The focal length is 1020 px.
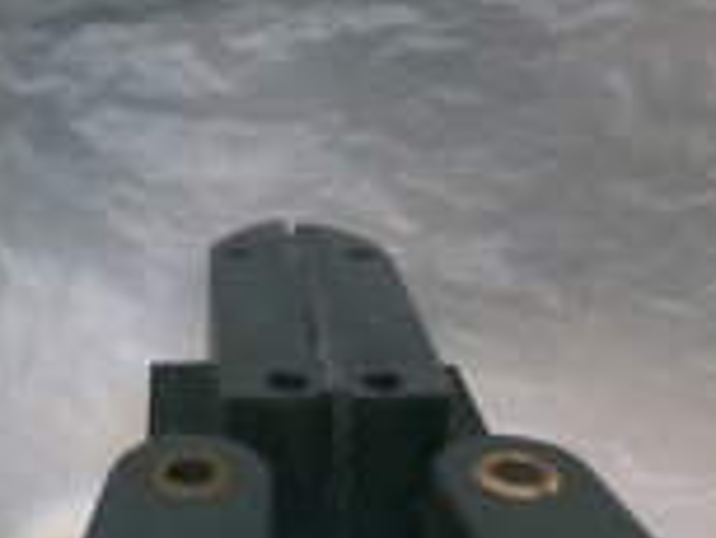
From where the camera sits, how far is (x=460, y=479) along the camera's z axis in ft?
0.230

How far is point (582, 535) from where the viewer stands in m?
0.066

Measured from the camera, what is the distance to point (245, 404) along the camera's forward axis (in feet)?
0.265

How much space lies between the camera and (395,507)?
8.0 centimetres
